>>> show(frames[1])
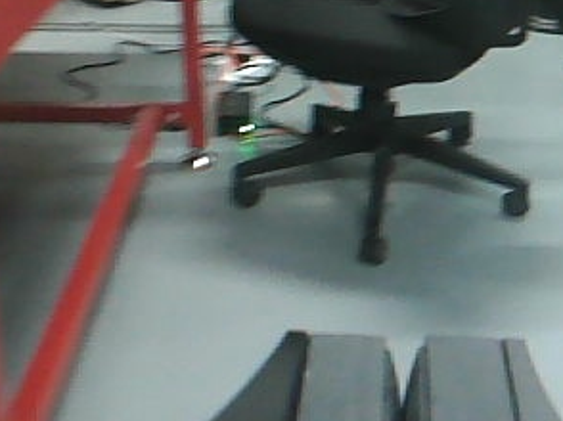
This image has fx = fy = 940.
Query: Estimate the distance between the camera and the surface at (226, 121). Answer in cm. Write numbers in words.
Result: two hundred thirty centimetres
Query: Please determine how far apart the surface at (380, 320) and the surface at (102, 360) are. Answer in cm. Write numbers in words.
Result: forty-eight centimetres
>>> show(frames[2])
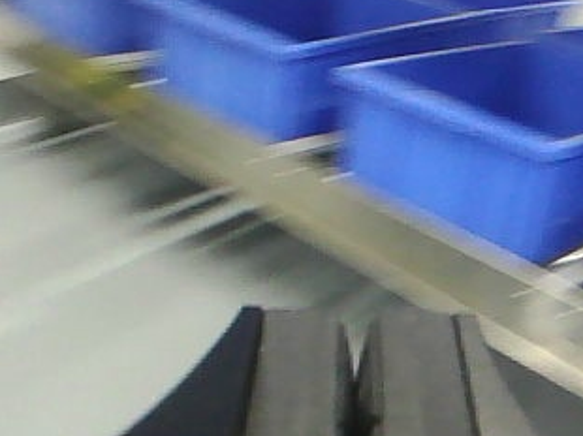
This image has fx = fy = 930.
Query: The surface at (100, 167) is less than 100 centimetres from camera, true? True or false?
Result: false
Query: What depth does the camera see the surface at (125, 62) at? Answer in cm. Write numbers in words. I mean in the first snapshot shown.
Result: two hundred seventy-three centimetres
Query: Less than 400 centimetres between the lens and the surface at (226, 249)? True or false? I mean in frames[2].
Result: true
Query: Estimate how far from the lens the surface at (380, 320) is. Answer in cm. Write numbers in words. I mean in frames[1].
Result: one hundred seventy centimetres
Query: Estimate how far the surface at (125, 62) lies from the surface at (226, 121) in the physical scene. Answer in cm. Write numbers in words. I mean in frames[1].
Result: fifty-six centimetres
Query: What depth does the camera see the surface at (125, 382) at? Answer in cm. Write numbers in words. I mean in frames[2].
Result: one hundred forty-one centimetres
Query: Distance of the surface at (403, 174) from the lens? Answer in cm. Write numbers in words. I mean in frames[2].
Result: one hundred twenty-eight centimetres
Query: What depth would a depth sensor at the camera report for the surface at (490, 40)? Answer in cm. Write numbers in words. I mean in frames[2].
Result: one hundred seventy centimetres
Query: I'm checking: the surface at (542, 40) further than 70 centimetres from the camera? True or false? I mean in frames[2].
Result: true
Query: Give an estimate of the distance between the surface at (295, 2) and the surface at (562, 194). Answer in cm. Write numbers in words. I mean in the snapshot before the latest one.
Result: eighty-one centimetres
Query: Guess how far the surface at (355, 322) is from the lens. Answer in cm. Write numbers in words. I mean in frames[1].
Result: one hundred seventy centimetres
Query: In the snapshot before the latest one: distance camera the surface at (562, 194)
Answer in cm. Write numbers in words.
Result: two hundred twelve centimetres
